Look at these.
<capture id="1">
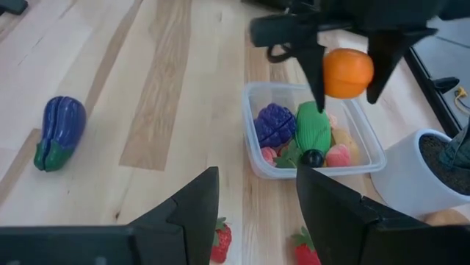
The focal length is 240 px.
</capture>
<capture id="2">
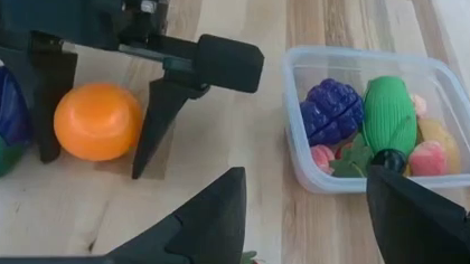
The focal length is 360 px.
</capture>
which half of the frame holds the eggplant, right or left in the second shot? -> left
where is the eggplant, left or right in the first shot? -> left
